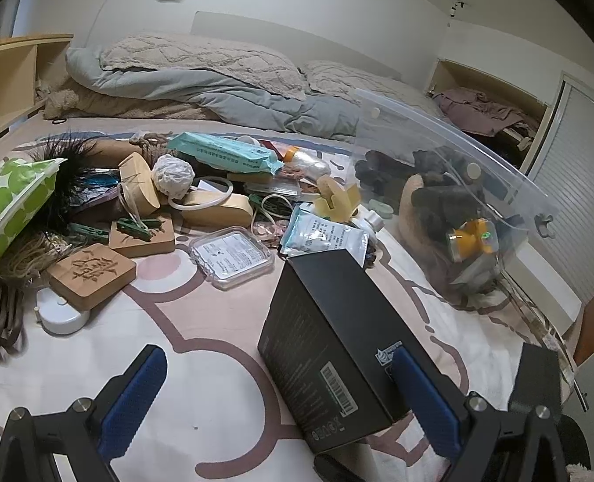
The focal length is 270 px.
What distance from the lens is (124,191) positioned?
0.250 meters

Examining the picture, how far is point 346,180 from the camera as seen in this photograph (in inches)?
20.94

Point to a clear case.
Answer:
[231, 255]

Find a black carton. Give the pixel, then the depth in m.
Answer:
(336, 343), 0.115 m

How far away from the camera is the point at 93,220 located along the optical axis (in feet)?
0.828

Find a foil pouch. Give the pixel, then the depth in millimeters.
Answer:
[325,235], 314 millimeters

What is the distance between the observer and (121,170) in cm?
26.2

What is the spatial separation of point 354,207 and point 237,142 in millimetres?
198

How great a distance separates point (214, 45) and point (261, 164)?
0.736 meters

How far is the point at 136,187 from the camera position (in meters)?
0.249

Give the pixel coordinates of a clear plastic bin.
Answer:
(455, 154)

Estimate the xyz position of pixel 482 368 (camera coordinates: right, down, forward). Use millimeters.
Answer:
(222, 139, 234)

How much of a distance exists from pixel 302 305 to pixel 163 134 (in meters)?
0.324

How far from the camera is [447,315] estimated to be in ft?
0.970

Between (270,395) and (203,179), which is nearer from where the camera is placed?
(270,395)

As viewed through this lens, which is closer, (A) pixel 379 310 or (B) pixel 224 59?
(A) pixel 379 310

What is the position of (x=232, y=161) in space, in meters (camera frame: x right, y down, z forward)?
(-0.074, -0.096, 0.306)

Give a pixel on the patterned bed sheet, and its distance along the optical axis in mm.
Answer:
(214, 321), 208 mm

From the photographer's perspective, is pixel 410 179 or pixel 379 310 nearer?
pixel 379 310

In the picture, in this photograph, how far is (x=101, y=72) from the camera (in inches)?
19.72

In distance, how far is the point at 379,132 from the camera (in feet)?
1.360

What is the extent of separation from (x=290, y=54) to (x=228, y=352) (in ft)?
4.298
